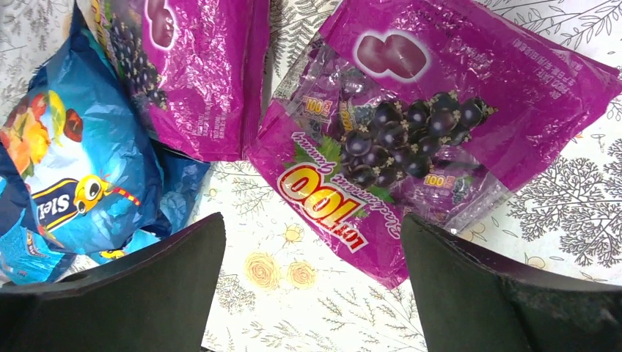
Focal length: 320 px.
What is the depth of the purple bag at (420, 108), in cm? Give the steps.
Real size ≈ 14.5 cm
Edge pixels: (305, 219), (509, 23)
Size in pixels = sqrt((509 - 305)^2 + (219 - 23)^2) = 283 px
Distance = focal length * real size / size in pixels = 320 * 14.5 / 283 = 16.4 cm
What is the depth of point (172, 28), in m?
0.201
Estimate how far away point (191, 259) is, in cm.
10.7
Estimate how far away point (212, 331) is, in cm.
33.7
